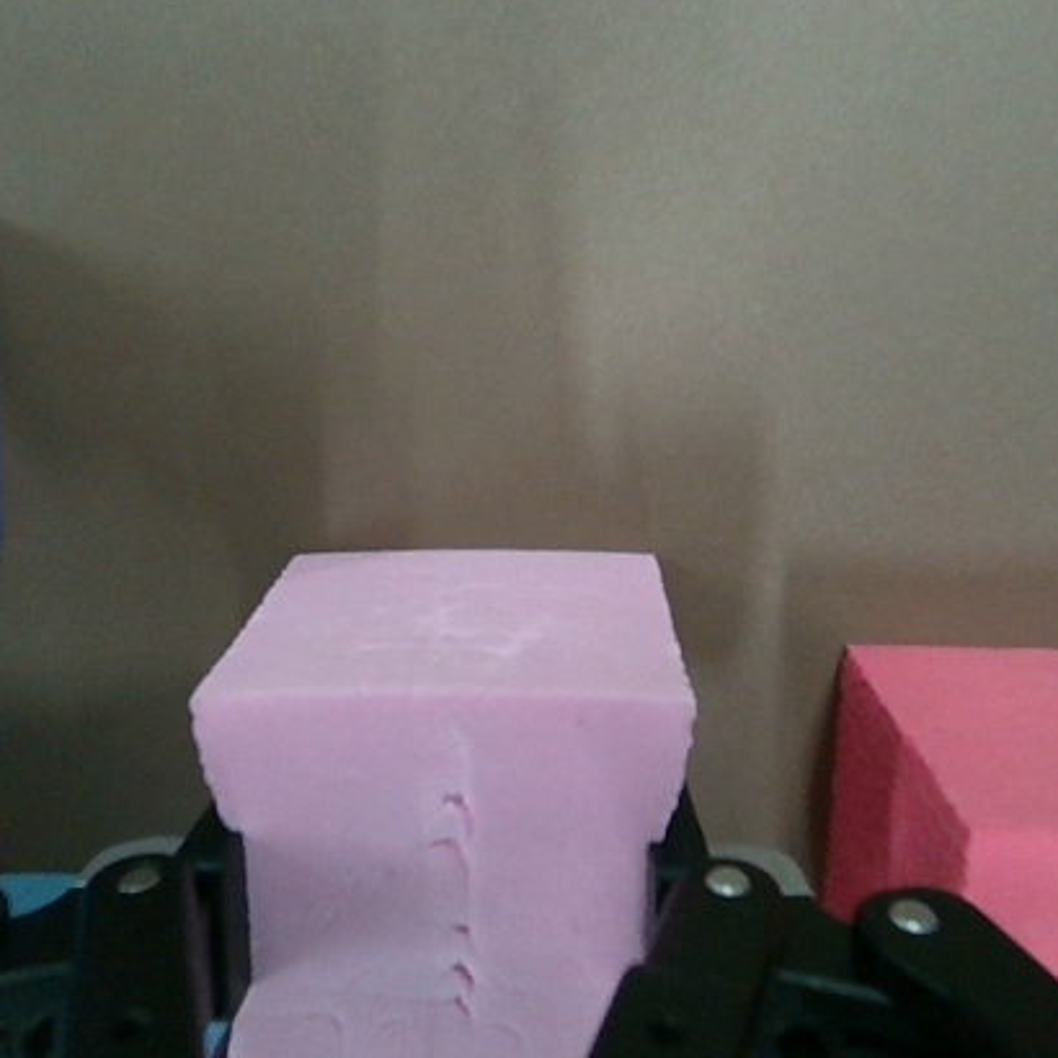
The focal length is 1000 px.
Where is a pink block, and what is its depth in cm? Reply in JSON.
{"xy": [445, 736], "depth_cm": 11.9}
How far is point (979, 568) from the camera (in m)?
0.17
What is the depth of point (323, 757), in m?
0.12
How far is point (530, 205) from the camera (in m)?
0.17
